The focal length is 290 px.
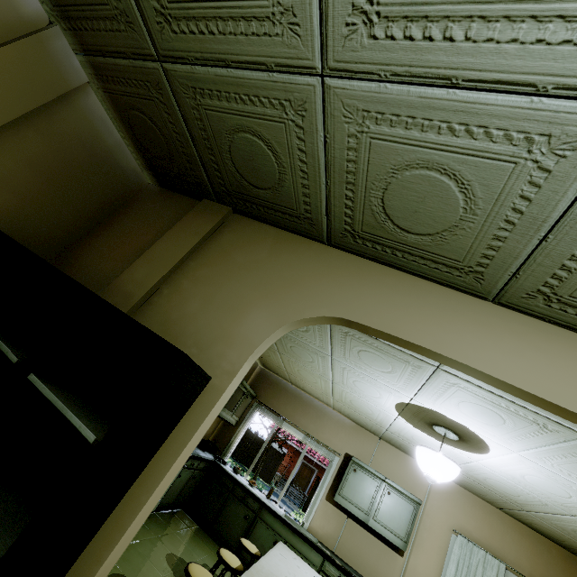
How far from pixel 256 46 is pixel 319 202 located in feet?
2.56

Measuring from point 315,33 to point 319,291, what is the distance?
1199mm

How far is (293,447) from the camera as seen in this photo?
2916cm

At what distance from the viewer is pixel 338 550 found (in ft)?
15.5

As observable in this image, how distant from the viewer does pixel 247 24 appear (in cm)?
118

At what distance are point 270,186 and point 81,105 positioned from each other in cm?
156

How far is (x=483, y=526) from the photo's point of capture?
15.3 feet

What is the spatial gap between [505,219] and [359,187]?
65cm

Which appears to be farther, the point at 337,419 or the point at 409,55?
the point at 337,419

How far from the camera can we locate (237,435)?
5902 mm

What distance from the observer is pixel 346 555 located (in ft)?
15.3

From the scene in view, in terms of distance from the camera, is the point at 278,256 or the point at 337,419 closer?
the point at 278,256

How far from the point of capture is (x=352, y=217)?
1660 mm

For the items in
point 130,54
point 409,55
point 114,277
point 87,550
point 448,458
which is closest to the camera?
point 409,55

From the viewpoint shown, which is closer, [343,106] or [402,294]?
[343,106]

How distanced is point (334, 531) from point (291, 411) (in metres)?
2.05

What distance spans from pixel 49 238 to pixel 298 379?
4416mm

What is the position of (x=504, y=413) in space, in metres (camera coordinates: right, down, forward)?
(1.77, 1.03, 2.37)

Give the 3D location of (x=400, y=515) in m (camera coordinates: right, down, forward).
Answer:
(1.79, 3.62, 4.61)

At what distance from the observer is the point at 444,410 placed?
2980 millimetres

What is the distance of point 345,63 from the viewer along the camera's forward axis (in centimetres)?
109

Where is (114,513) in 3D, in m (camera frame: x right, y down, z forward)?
(-0.76, 0.98, 1.26)

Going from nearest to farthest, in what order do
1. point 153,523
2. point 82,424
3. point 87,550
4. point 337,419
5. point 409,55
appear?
point 409,55, point 82,424, point 87,550, point 153,523, point 337,419
